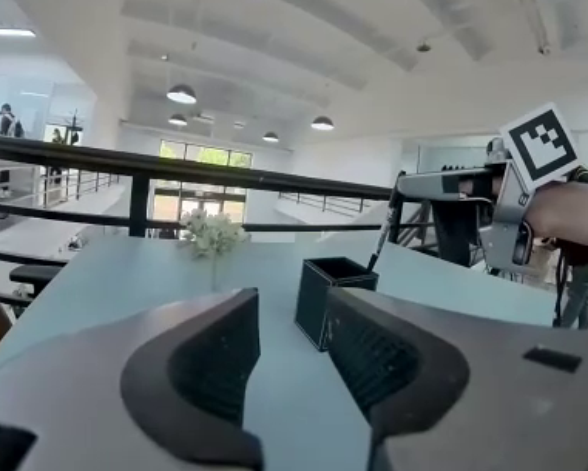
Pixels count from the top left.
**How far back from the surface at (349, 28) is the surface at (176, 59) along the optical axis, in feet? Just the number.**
3.1

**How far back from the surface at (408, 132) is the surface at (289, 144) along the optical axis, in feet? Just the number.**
7.6

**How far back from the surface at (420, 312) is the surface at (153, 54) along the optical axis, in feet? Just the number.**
11.3

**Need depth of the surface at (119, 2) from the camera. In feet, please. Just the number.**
6.6

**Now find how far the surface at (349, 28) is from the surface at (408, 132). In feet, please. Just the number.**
8.1

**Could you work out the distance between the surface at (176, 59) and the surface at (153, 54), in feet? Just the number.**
1.7

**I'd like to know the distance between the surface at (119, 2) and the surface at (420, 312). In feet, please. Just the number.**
16.5

